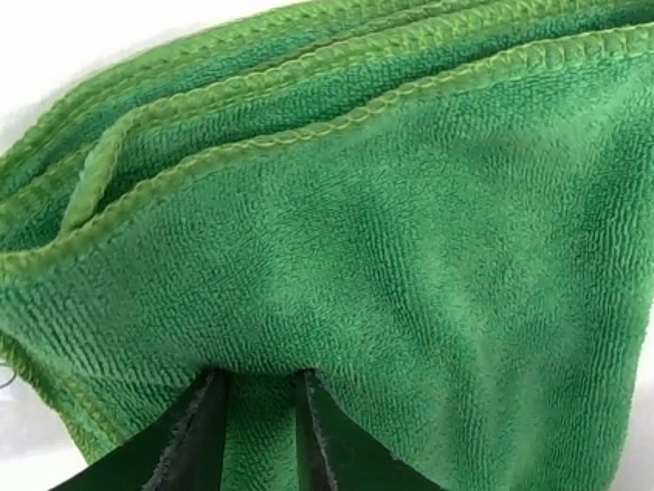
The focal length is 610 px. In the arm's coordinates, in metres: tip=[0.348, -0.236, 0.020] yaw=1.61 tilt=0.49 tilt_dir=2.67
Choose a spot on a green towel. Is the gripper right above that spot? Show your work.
Green towel: at (397, 189)
Spot straight below the gripper: (261, 372)
Gap right in the image ~ 0.031 m
Gap up in the image ~ 0.045 m
Image right, in the arm's axes = (cos(yaw), sin(yaw)) = (cos(1.61), sin(1.61)) = (-0.039, 0.999)
Image up, in the arm's axes = (-sin(yaw), cos(yaw)) = (-0.999, -0.039)
Move = gap right * image right + gap up * image up = 0.031 * (-0.039, 0.999) + 0.045 * (-0.999, -0.039) = (-0.046, 0.029) m
Goal = tip + move = (0.348, -0.236) + (-0.046, 0.029) = (0.302, -0.207) m
Distance to move = sqrt((-0.046)**2 + 0.029**2) = 0.054 m
Lined up (within 0.02 m)? 0.054 >= 0.02, so no
